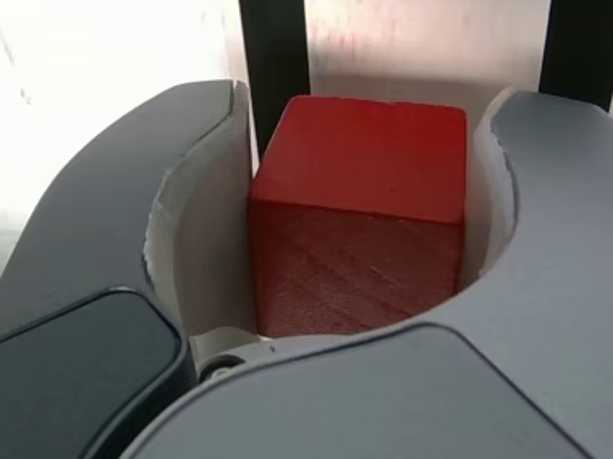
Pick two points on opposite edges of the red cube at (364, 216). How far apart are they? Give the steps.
Actual size ≈ 3.8 cm
Edges: (249, 216), (463, 216)
Size in pixels = 463 − 249 = 214 px
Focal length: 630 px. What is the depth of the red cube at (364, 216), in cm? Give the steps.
Depth = focal length × actual size ÷ size in pixels = 630 × 3.8 ÷ 214 = 11.2 cm
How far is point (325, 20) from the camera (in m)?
0.17
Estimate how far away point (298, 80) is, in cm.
18.2
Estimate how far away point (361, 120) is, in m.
0.14
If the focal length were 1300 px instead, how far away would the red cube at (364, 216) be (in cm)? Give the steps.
Depth = focal length × actual size ÷ size in pixels = 1300 × 3.8 ÷ 214 = 23.1 cm
